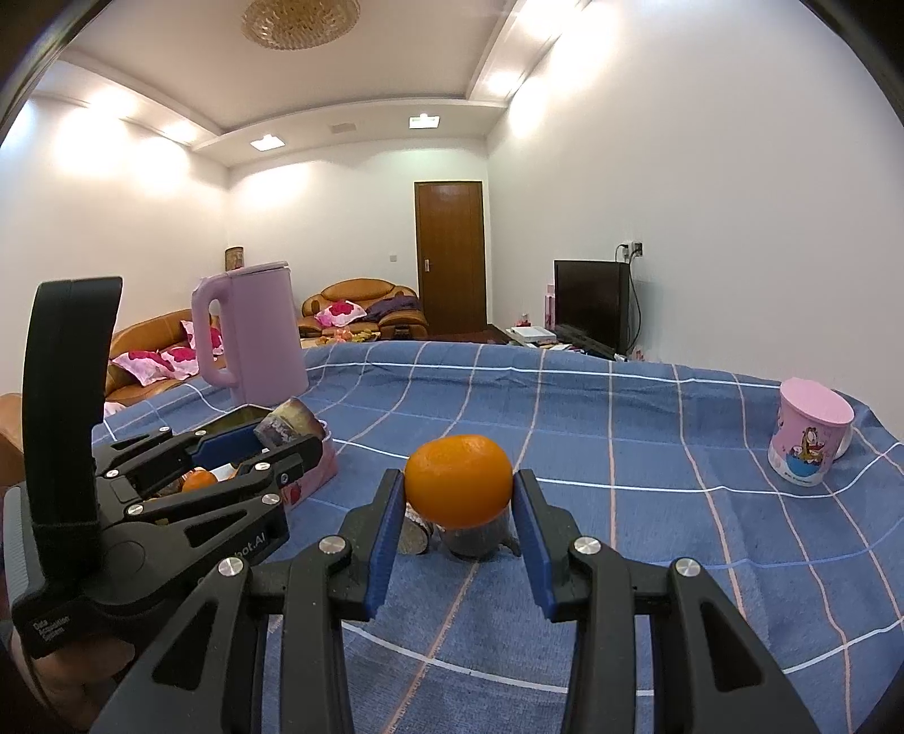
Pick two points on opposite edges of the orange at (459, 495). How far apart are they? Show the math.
Actual size ~ 3.2 cm
Opposite edges: (456, 436), (461, 528)
Size in pixels = sqrt((461 - 456)**2 + (528 - 436)**2) = 92 px
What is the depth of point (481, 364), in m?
0.462
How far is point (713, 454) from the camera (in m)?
0.289
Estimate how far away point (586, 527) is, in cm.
22.8
